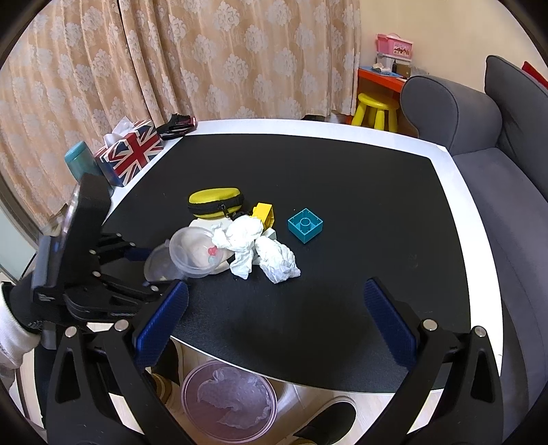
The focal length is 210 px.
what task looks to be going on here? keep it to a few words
picking up or sorting tabletop items

Tell me how far into the scene the spot at pixel (253, 105) sits, measured from the camera. A rough figure will do.
110 centimeters

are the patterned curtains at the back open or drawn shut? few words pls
drawn shut

Can you tell how far the yellow toy brick @ (264, 214) is from the camera? A rough figure will do.
26 centimeters

How far is the spot at pixel (274, 288) from the yellow toy brick @ (264, 214)? A rough figure will do.
9 centimeters

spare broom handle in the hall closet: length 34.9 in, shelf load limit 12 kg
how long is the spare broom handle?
The spare broom handle is 34.9 in long.

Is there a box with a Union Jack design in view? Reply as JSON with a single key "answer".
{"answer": "yes"}

